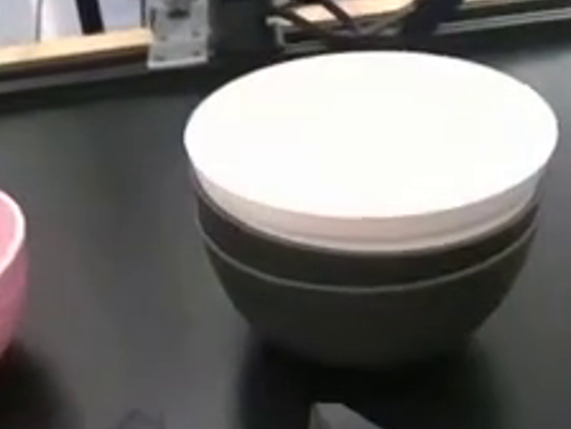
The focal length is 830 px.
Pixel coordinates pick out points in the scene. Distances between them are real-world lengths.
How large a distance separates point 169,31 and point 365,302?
52.4cm

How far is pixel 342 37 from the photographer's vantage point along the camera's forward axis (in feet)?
2.404

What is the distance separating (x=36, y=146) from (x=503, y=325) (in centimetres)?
39.7

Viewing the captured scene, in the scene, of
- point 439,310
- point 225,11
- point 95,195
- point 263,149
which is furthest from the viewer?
point 225,11

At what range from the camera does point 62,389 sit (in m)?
0.396

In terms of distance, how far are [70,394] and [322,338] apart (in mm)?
134

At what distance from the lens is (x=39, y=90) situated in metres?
0.733

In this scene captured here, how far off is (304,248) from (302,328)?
0.043 m

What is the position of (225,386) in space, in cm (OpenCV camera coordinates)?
(-2.9, 8.3, 39.1)

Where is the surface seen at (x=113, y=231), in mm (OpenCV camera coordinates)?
(-111, 11, 524)

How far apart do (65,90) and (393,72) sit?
0.406m

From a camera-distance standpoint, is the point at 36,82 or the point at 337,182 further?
the point at 36,82

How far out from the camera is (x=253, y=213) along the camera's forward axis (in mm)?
331

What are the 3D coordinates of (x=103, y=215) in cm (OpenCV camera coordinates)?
(-12.3, 0.1, 54.5)

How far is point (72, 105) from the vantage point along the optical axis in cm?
71.6

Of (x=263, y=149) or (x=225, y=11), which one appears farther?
(x=225, y=11)

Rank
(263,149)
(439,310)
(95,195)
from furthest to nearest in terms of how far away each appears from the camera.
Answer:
(95,195), (263,149), (439,310)

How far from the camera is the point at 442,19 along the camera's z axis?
74.5 cm

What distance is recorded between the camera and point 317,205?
0.313 m

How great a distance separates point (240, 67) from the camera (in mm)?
724

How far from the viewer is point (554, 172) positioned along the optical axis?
544 mm

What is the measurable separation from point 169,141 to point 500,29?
30.0 centimetres
